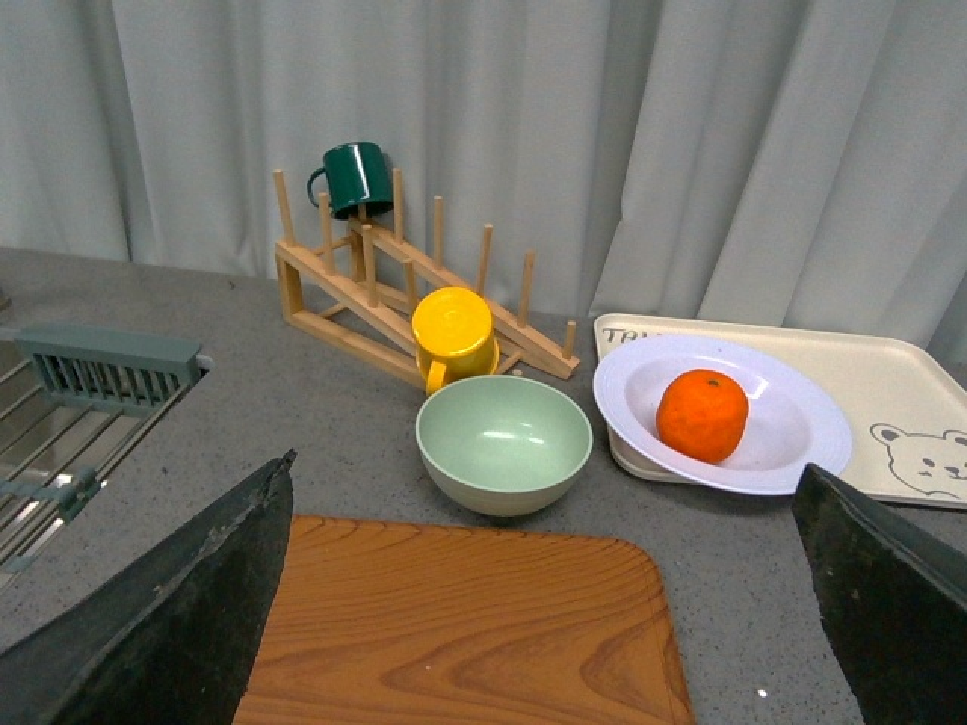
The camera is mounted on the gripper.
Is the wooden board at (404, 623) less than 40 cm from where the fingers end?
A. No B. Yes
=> B
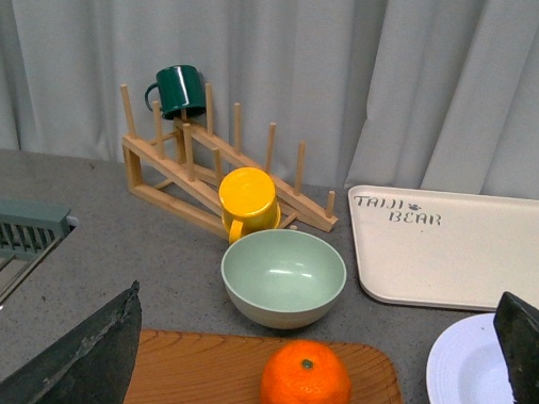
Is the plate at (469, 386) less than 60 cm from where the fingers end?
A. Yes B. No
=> A
